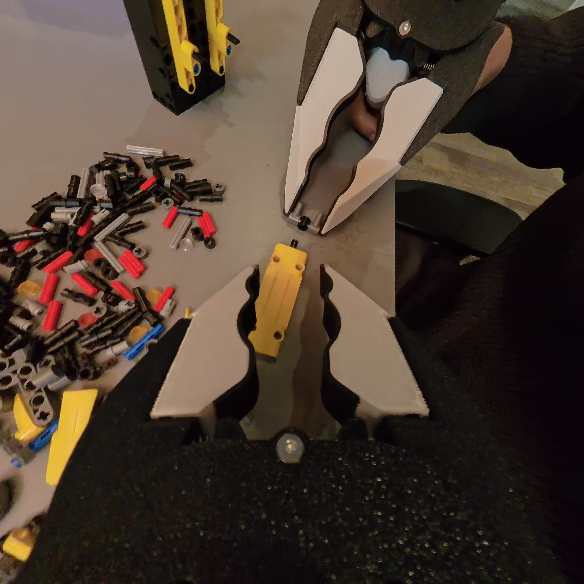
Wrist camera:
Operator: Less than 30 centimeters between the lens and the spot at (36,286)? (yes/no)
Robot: yes
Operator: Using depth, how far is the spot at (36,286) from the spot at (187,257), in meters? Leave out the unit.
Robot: 0.08
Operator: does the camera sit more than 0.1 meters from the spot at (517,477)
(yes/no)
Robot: yes
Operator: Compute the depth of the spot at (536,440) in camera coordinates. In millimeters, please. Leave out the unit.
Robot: 140
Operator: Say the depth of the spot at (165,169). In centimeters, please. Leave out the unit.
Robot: 17
